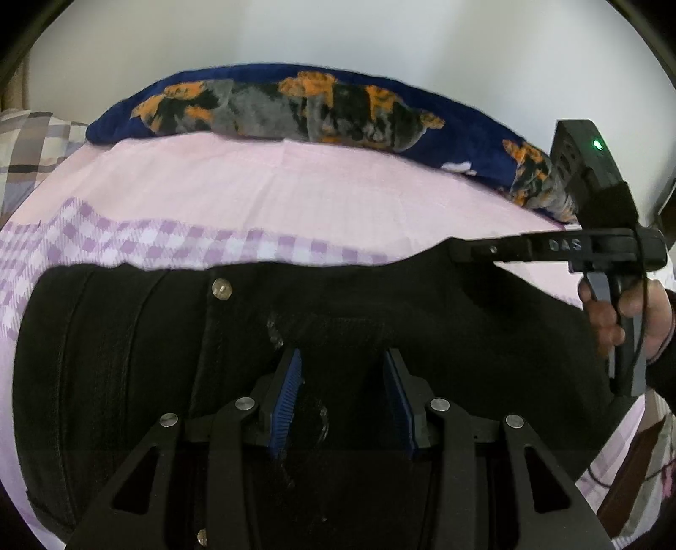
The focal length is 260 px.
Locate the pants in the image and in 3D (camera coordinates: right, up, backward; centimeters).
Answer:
[422, 321], at (5.0, -2.1, -14.8)

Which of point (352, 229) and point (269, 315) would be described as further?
point (352, 229)

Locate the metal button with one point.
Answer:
(222,289)

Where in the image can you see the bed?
(295, 186)

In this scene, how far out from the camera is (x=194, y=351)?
9.7 centimetres

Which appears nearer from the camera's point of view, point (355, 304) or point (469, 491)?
point (469, 491)

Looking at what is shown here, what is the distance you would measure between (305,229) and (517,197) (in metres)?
0.466

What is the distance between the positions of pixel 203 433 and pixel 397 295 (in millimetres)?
129

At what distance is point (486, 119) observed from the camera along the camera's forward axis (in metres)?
0.329

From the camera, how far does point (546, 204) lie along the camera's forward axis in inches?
16.47

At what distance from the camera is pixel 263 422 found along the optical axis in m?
0.069

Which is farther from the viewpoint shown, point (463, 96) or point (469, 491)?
point (463, 96)

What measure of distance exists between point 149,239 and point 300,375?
0.158 meters

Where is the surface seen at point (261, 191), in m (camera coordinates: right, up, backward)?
(-0.072, 0.089, -0.226)

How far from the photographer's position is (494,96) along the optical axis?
14.00 inches

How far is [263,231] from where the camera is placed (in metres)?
0.195

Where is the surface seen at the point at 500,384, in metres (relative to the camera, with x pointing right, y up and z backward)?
(0.101, -0.062, -0.130)

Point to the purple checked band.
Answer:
[169,240]

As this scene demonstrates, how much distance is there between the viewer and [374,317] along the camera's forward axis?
0.456 ft

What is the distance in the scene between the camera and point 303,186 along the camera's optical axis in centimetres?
24.7

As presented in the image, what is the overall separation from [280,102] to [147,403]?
1.103 ft
